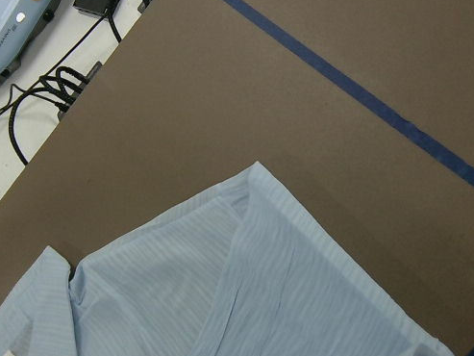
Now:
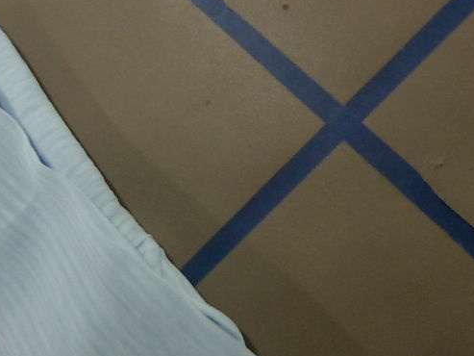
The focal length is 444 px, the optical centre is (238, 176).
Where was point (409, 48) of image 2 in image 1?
out of view
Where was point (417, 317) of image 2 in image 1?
out of view
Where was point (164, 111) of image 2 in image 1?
[426, 241]
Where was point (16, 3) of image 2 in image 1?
[279, 153]
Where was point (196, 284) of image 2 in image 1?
out of view
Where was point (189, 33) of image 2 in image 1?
[437, 182]
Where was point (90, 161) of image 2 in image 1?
[372, 278]
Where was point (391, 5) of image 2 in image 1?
out of view
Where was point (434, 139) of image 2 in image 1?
out of view
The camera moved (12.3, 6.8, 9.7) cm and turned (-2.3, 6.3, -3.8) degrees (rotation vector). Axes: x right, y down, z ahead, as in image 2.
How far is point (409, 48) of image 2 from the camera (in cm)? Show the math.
Match in image 1: out of view, so can't triangulate
Depth by eye: about 17.8 cm
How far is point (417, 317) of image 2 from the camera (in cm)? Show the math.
Match in image 1: out of view, so can't triangulate
Depth by eye: about 15.8 cm
